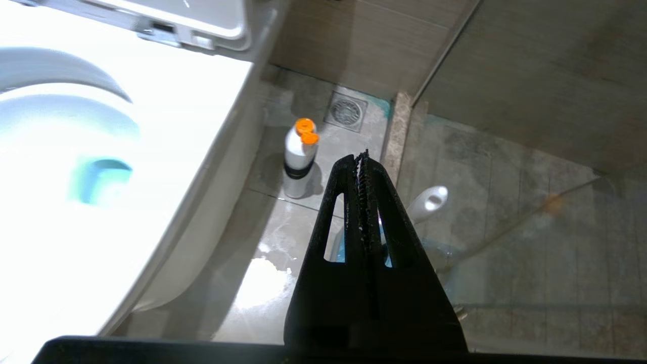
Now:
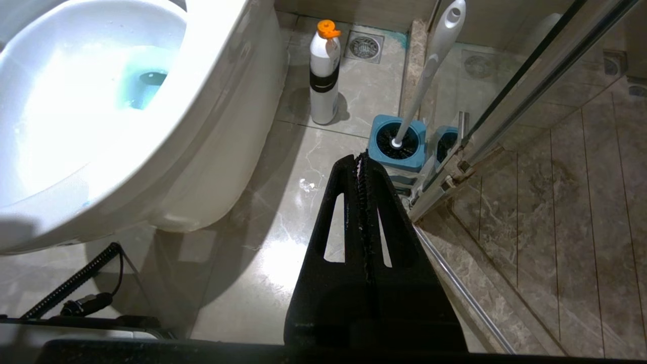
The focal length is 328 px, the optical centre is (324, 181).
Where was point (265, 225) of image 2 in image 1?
[224, 308]
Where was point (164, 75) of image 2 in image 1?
[120, 162]
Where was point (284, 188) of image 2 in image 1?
[247, 267]
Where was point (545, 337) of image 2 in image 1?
out of view
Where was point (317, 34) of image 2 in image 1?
[295, 132]
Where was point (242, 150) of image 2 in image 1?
[205, 230]
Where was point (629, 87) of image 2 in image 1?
[594, 183]
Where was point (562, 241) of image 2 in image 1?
[518, 346]
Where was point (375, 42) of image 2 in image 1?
[358, 107]
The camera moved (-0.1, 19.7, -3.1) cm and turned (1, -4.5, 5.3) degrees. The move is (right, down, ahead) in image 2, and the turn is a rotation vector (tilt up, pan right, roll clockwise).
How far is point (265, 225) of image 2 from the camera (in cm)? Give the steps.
In image 1: (224, 308)
Lens distortion: small
Without the rotation = (224, 308) rotated by (-1, 4.5, -5.3) degrees = (263, 320)
Disparity in y = 320 − 225 = 95 px
Pixels from centre = 320 − 181 = 139 px
Depth = (focal length × move down − pixels from centre × move ahead) ÷ disparity = (328 × 19.7 − 139 × (-3.1)) ÷ 95 = (6461.6 − (-430.9)) ÷ 95 = 6892.5 ÷ 95 = 72.6 cm
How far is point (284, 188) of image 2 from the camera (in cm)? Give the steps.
In image 1: (247, 267)
Lens distortion: small
Without the rotation = (247, 267) rotated by (-1, 4.5, -5.3) degrees = (282, 277)
Disparity in y = 277 − 188 = 89 px
Pixels from centre = 277 − 181 = 96 px
Depth = (focal length × move down − pixels from centre × move ahead) ÷ disparity = (328 × 19.7 − 96 × (-3.1)) ÷ 89 = (6461.6 − (-297.6)) ÷ 89 = 6759.2 ÷ 89 = 75.9 cm
